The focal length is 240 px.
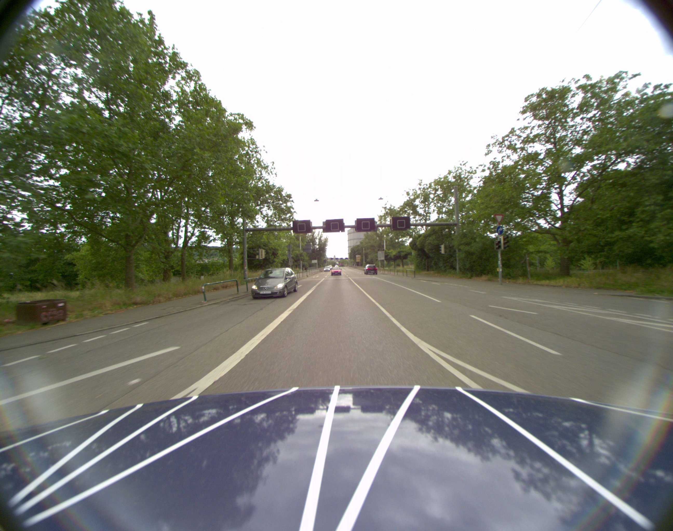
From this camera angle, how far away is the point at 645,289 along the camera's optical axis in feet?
35.5

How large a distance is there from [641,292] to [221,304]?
19352mm

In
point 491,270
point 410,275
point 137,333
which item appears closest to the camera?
point 137,333

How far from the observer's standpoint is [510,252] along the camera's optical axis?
57.4ft

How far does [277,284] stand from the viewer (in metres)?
12.2

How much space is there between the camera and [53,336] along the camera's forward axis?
6.82 m

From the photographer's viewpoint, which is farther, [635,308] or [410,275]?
[410,275]

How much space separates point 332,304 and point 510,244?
14.8 meters

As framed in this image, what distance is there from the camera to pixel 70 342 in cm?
647

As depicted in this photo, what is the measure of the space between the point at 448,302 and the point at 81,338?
12639 mm

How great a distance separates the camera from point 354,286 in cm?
1871

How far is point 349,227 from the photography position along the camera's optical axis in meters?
23.4

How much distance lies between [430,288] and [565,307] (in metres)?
7.77

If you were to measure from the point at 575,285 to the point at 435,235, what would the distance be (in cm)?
1442

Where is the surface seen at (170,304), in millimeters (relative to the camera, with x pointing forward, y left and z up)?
(11677, 8283, -1790)

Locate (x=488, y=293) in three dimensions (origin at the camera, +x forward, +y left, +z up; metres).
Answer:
(13.10, -8.36, -1.38)

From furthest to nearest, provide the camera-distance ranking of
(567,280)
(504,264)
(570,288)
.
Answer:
(504,264) → (567,280) → (570,288)

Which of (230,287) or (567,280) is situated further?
(230,287)

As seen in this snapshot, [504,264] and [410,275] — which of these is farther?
[410,275]

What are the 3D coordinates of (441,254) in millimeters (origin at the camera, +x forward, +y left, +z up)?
(26417, -11519, 1533)

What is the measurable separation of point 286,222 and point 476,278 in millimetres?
24322

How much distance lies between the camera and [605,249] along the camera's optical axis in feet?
73.6

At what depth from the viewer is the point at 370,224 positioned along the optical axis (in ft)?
75.7
